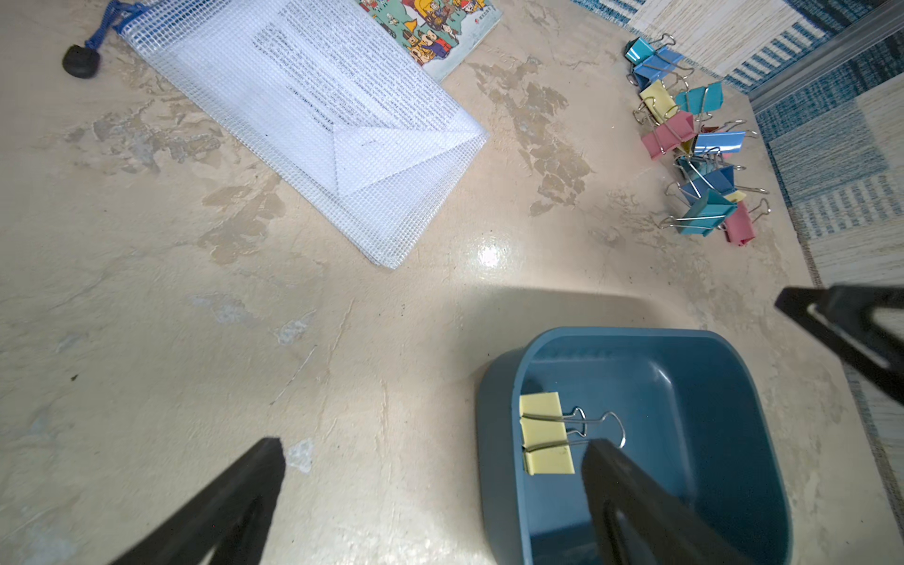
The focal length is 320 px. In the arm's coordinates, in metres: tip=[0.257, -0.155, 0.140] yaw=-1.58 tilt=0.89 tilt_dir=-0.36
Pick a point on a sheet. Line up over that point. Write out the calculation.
Sheet: at (338, 92)
Where the gripper would land: (363, 423)
Error right in the image ~ -0.040 m
Error up in the image ~ 0.228 m
Image right, in the arm's axes = (cos(yaw), sin(yaw)) = (cos(-1.58), sin(-1.58)) = (-0.009, -1.000)
Image up, in the arm's axes = (-sin(yaw), cos(yaw)) = (1.000, -0.009)
Move = error right * image right + error up * image up = -0.040 * (-0.009, -1.000) + 0.228 * (1.000, -0.009) = (0.228, 0.038) m
Goal = tip + move = (0.257, -0.155) + (0.228, 0.038) = (0.485, -0.117) m
Distance to move = sqrt(0.228**2 + 0.038**2) = 0.231 m
Lined up before the move (within 0.02 m)? 0.231 >= 0.02, so no
